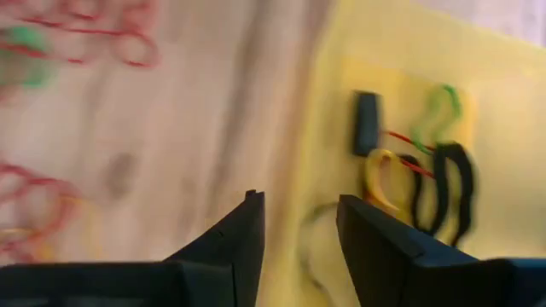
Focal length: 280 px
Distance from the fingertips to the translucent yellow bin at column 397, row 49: 7.1 inches.
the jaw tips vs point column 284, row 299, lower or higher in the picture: Higher.
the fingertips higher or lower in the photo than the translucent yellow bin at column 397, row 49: Lower.
